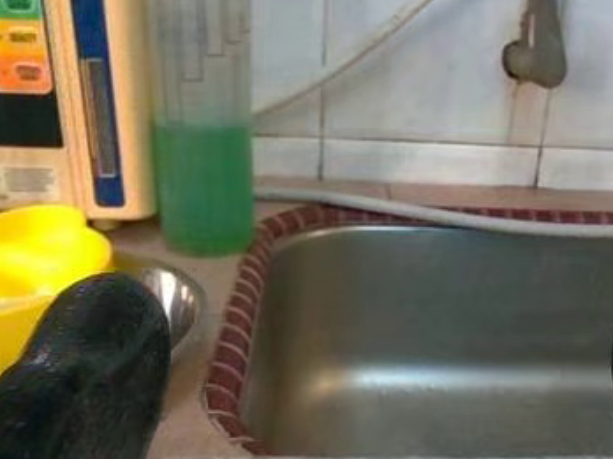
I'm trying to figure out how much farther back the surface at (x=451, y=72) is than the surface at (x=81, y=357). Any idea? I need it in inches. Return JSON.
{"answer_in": 20.2}
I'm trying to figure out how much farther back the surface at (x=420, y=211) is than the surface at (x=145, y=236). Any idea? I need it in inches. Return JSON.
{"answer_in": 3.1}
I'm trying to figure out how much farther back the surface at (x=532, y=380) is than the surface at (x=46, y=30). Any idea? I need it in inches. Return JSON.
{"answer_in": 6.1}
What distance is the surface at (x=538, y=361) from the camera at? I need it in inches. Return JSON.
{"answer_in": 22.4}
